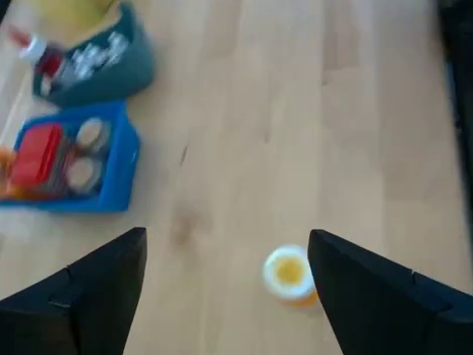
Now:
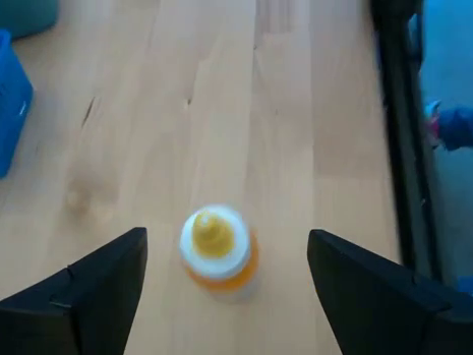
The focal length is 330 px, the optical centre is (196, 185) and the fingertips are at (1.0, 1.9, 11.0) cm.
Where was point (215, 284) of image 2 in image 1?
[293, 303]
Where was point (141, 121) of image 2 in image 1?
[226, 160]
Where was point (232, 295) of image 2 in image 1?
[311, 311]
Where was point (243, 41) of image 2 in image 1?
[310, 79]
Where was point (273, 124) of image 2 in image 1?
[342, 157]
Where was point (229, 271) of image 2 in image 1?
[304, 292]
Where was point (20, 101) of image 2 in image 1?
[134, 150]
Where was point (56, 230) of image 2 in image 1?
[166, 255]
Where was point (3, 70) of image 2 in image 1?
[122, 134]
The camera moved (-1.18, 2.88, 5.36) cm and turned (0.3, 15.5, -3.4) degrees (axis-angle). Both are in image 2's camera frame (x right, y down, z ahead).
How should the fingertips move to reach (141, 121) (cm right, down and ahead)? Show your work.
In image 1: (226, 160)
Lens distortion: small
Without the rotation = (226, 160) rotated by (-0.3, -15.5, 3.4) degrees = (137, 161)
Parallax in y = 161 − 121 = 40 px
Pixels from centre = 161 − 185 = -24 px
Depth = (focal length × move down − pixels from centre × move ahead) ÷ parallax = (330 × 2.88 − (-24) × 5.36) ÷ 40 = (950.4 − (-128.64)) ÷ 40 = 1079.04 ÷ 40 = 27.0 cm
Right of the camera = (x − centre x) × depth ÷ focal length = (141 − 196) × 27.0 ÷ 330 = -4.5 cm
Down from the camera = (y − centre y) × depth ÷ focal length = (121 − 185) × 27.0 ÷ 330 = -5.2 cm
From the fingertips = (right, down, depth) − fingertips = (-4.5, -5.2, 27.0) − (1.0, 1.9, 11.0) = (-5.5, -7.1, 16.0) cm
Would the fingertips close on that exact spot? no
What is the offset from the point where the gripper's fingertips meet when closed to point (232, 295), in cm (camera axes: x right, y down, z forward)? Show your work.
In image 1: (311, 311)
Lens distortion: small
Without the rotation = (311, 311) rotated by (-0.3, -15.5, 3.4) degrees = (210, 310)
Parallax in x = 210 − 232 = -22 px
Pixels from centre = 210 − 196 = 14 px
Depth = (focal length × move right − pixels from centre × move ahead) ÷ parallax = (330 × (-1.18) − 14 × 5.36) ÷ (-22) = (-389.4 − 75.04) ÷ (-22) = -464.44 ÷ (-22) = 21.1 cm
Right of the camera = (x − centre x) × depth ÷ focal length = (232 − 196) × 21.1 ÷ 330 = 2.3 cm
Down from the camera = (y − centre y) × depth ÷ focal length = (295 − 185) × 21.1 ÷ 330 = 7.0 cm
From the fingertips = (right, down, depth) − fingertips = (2.3, 7.0, 21.1) − (1.0, 1.9, 11.0) = (1.3, 5.1, 10.1) cm
Would the fingertips close on that exact spot? no
